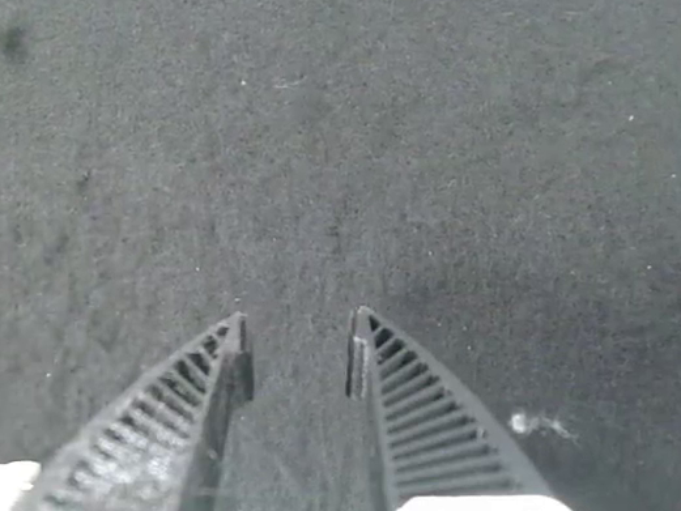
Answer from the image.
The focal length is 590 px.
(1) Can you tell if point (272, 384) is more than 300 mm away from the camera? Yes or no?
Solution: no
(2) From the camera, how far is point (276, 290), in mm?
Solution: I'd say 179 mm.
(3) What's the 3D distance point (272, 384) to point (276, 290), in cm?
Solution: Around 2.8 cm, point to point.
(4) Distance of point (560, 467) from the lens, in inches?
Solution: 5.9 in, roughly.
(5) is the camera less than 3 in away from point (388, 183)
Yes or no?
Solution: no
